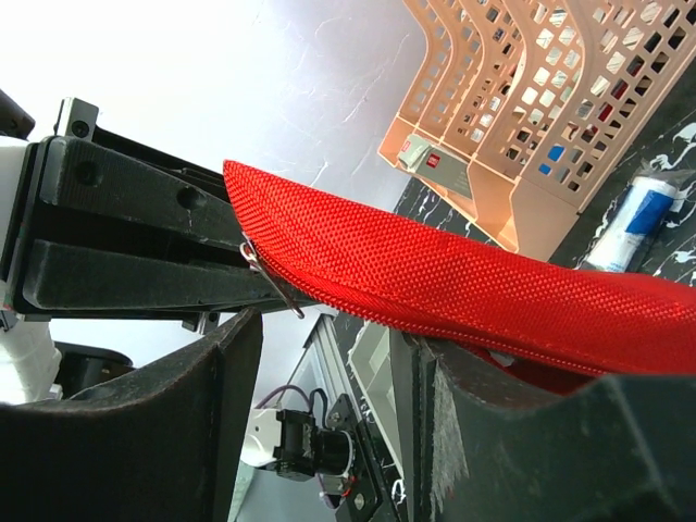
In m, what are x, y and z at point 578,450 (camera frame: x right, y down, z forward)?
(0.022, 0.018, 0.040)

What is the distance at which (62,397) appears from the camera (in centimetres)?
42.7

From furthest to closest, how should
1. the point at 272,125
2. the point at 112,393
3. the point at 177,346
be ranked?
the point at 177,346
the point at 272,125
the point at 112,393

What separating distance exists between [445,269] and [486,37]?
1.519 ft

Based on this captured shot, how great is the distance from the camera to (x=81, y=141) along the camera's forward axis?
0.13 metres

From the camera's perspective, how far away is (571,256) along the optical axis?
41.4cm

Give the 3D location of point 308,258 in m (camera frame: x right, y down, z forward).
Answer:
(-0.011, -0.002, 0.115)

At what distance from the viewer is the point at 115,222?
0.15 metres

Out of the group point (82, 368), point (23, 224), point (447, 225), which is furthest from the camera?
point (447, 225)

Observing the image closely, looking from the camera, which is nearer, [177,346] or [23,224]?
[23,224]

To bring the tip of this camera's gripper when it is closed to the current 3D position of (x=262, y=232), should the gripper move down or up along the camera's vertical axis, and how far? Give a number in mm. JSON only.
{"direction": "up", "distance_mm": 26}

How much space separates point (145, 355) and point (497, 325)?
32.22 inches

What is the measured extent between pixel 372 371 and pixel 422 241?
1.870 ft

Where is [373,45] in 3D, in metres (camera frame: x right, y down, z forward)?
(0.038, -0.336, 0.651)

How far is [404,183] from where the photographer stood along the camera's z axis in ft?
2.47

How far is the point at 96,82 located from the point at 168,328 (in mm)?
420

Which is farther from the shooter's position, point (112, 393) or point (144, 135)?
point (144, 135)

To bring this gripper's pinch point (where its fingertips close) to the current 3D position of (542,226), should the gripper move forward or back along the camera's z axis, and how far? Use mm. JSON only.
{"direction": "forward", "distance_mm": 264}

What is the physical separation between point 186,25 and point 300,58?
0.16 meters

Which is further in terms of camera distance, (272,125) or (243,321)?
(272,125)

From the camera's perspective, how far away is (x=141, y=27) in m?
0.57

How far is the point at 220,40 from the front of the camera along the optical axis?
0.60 meters

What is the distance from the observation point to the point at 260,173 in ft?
0.40

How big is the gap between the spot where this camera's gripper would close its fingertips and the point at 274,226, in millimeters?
43

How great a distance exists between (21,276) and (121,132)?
1.900ft

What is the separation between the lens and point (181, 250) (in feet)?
0.54

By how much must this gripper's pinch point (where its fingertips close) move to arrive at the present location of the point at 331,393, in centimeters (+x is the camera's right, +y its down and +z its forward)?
(-2.4, 21.4, 62.2)
